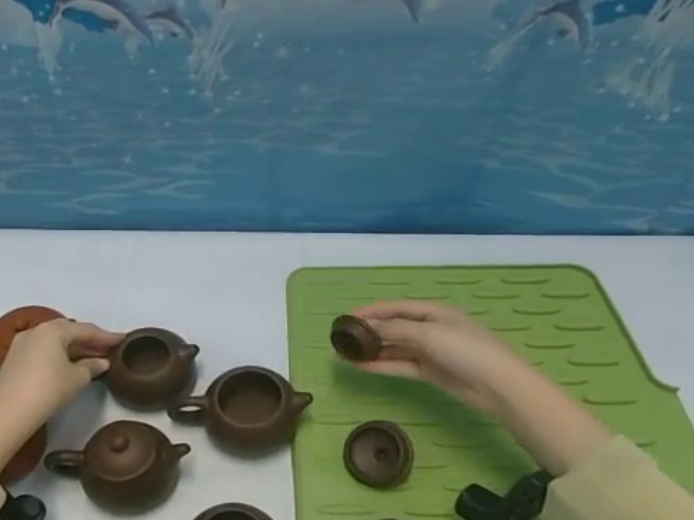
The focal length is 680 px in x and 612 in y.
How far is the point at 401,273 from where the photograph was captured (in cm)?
73.5

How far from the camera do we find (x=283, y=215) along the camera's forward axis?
0.751 m

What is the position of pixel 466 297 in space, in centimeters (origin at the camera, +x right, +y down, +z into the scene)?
(11.1, 4.0, 67.2)

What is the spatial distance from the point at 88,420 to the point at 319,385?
0.203 metres

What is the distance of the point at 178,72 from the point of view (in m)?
0.548

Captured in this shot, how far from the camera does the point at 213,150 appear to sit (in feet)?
2.102

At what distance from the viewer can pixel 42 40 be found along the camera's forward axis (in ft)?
1.691

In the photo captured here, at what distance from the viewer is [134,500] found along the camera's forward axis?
1.613 ft

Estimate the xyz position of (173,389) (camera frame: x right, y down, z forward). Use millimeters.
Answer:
(-144, 120, 548)

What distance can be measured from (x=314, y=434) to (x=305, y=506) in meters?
0.063

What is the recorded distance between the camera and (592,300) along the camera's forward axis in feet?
2.273

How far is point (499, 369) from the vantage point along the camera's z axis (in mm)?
464

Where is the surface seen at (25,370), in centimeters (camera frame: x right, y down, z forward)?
(-22.8, 8.8, 45.3)

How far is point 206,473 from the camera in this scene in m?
0.542
